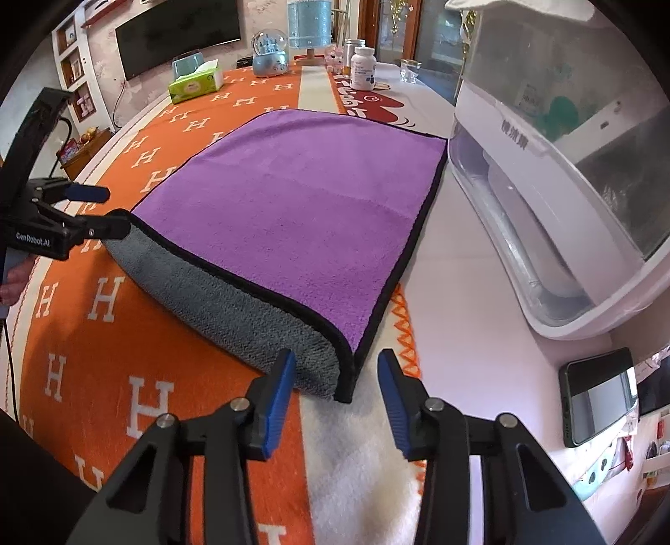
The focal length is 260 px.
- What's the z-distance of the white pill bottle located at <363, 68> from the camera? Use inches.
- 14.7 in
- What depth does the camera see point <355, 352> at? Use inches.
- 5.9 in
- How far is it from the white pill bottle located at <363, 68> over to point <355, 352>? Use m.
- 0.534 m
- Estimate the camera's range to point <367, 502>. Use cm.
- 10.7 cm
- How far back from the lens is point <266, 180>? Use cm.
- 23.3 cm
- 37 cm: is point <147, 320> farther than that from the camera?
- nope
